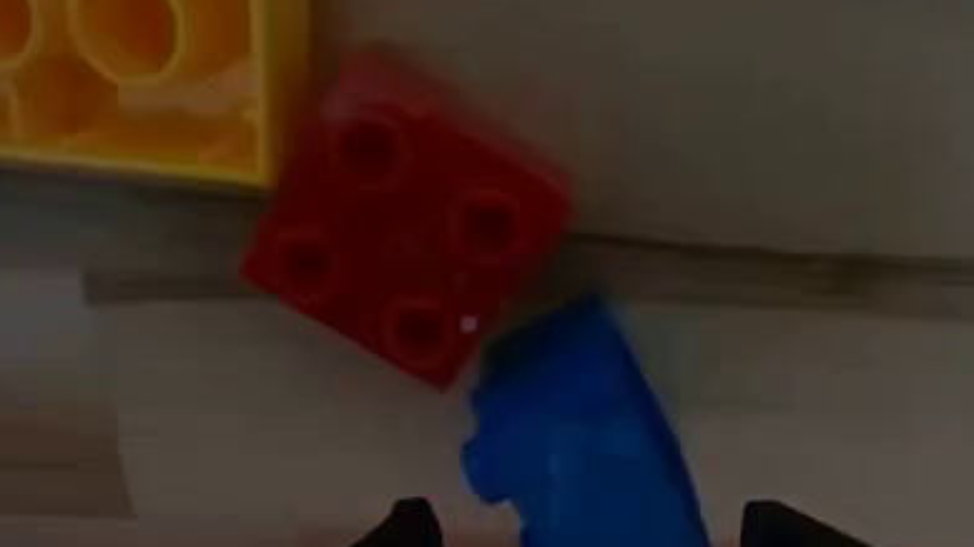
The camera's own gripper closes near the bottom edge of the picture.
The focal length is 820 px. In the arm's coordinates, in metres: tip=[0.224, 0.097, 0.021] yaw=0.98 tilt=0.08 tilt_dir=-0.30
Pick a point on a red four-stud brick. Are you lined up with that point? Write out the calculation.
Red four-stud brick: pixel (407, 217)
Where the gripper would land: (600, 532)
Gap right in the image ~ -0.024 m
Gap up in the image ~ 0.041 m
Image right, in the arm's axes = (cos(yaw), sin(yaw)) = (cos(0.98), sin(0.98)) = (0.557, 0.830)
Image up, in the arm's axes = (-sin(yaw), cos(yaw)) = (-0.830, 0.557)
Move = gap right * image right + gap up * image up = -0.024 * (0.557, 0.830) + 0.041 * (-0.830, 0.557) = (-0.047, 0.003) m
New position = tip + move = (0.224, 0.097) + (-0.047, 0.003) = (0.177, 0.100) m
Distance to move = sqrt((-0.047)**2 + 0.003**2) = 0.047 m
Lined up (within 0.02 m)? 0.047 >= 0.02, so no
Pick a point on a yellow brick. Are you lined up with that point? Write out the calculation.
Yellow brick: pixel (3, 46)
Where the gripper would land: (600, 532)
Gap right in the image ~ -0.068 m
Gap up in the image ~ 0.060 m
Image right, in the arm's axes = (cos(yaw), sin(yaw)) = (cos(0.98), sin(0.98)) = (0.557, 0.830)
Image up, in the arm's axes = (-sin(yaw), cos(yaw)) = (-0.830, 0.557)
Move = gap right * image right + gap up * image up = -0.068 * (0.557, 0.830) + 0.060 * (-0.830, 0.557) = (-0.088, -0.023) m
New position = tip + move = (0.224, 0.097) + (-0.088, -0.023) = (0.136, 0.074) m
Distance to move = sqrt((-0.088)**2 + (-0.023)**2) = 0.091 m
Lined up (within 0.02 m)? 0.091 >= 0.02, so no
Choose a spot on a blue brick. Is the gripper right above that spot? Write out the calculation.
Blue brick: pixel (581, 465)
Where the gripper would land: (600, 532)
Gap right in the image ~ -0.003 m
Gap up in the image ~ 0.012 m
Image right, in the arm's axes = (cos(yaw), sin(yaw)) = (cos(0.98), sin(0.98)) = (0.557, 0.830)
Image up, in the arm's axes = (-sin(yaw), cos(yaw)) = (-0.830, 0.557)
Move = gap right * image right + gap up * image up = -0.003 * (0.557, 0.830) + 0.012 * (-0.830, 0.557) = (-0.012, 0.004) m
New position = tip + move = (0.224, 0.097) + (-0.012, 0.004) = (0.212, 0.101) m
Distance to move = sqrt((-0.012)**2 + 0.004**2) = 0.013 m
Lined up (within 0.02 m)? 0.013 < 0.02, so yes
